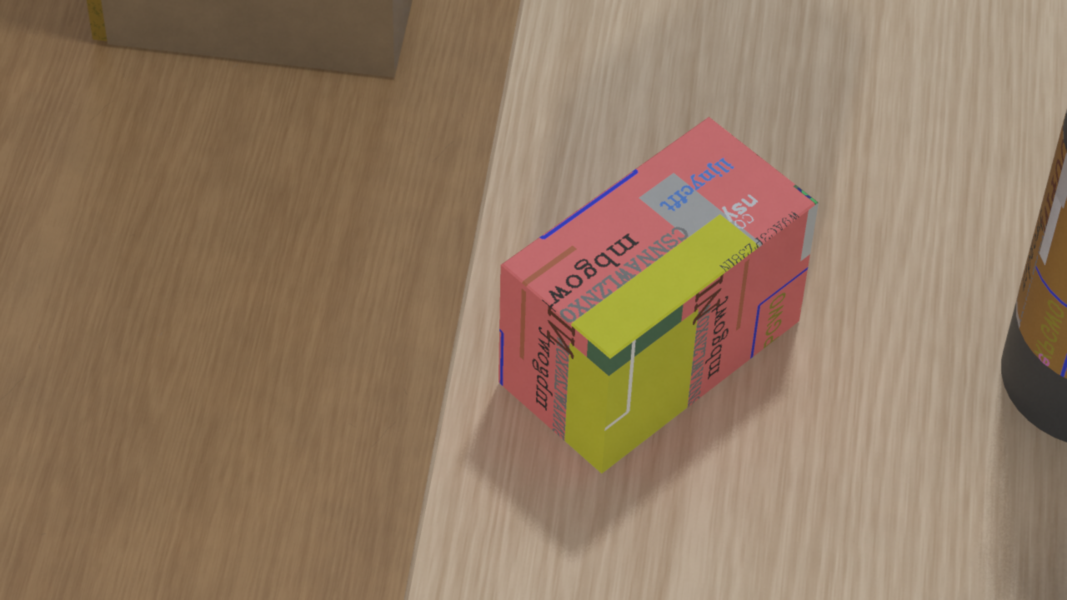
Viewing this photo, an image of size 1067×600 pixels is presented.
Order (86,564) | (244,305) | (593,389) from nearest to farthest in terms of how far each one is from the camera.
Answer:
(593,389)
(86,564)
(244,305)

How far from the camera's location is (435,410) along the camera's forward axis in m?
2.238

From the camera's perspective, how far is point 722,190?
1.100 metres

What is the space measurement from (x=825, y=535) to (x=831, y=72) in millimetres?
255

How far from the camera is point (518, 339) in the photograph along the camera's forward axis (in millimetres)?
1100

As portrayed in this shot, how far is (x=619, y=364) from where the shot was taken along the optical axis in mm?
1057

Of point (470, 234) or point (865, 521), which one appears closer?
point (865, 521)

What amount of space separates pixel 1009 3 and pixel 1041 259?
245 millimetres

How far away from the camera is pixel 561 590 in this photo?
1076mm

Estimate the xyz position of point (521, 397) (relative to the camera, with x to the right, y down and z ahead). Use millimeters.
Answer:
(-5, 40, 1128)

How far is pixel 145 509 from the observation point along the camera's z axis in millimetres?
2172

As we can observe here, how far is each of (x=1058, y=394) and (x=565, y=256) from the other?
211 millimetres

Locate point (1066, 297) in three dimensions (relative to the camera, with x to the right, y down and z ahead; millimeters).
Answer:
(209, -1, 1064)

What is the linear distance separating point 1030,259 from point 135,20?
58.66 inches

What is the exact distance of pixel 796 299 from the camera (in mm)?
1144

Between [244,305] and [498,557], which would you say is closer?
[498,557]

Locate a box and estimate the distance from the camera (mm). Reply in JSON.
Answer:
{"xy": [653, 292], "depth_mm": 1067}

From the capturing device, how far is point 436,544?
1.088 metres
